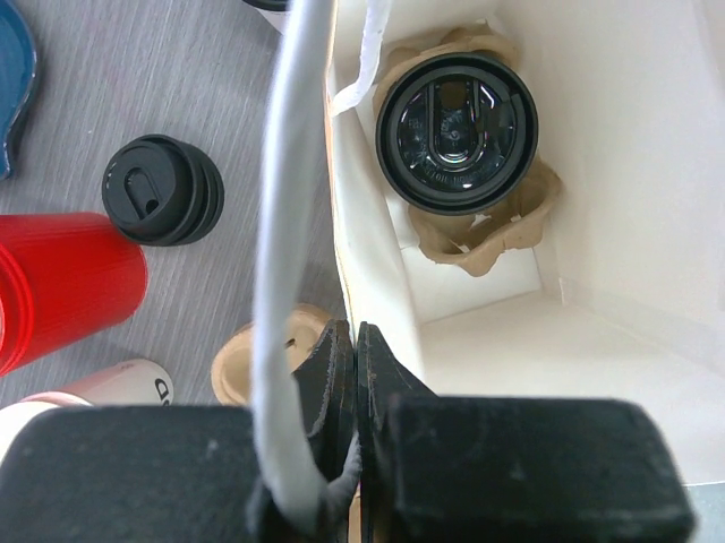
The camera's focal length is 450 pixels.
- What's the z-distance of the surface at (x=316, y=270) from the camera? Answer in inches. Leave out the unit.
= 15.2
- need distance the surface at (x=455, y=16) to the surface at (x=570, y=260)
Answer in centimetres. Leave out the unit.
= 17.9
